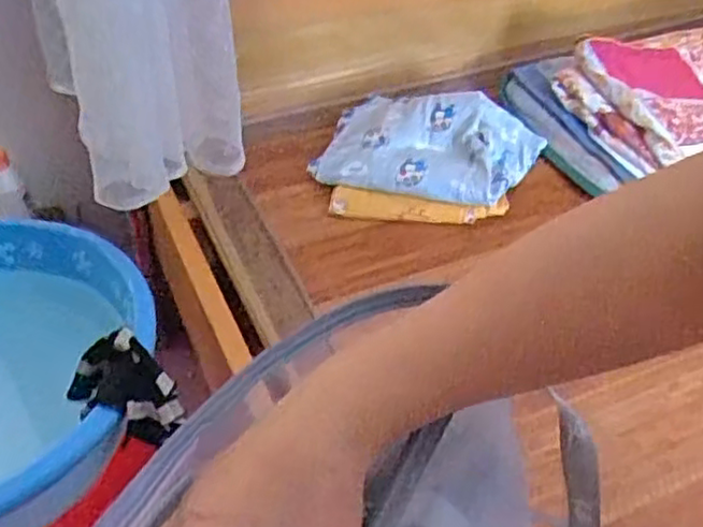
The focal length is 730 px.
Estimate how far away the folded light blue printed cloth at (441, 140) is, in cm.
95.9
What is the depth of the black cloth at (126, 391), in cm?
63.1
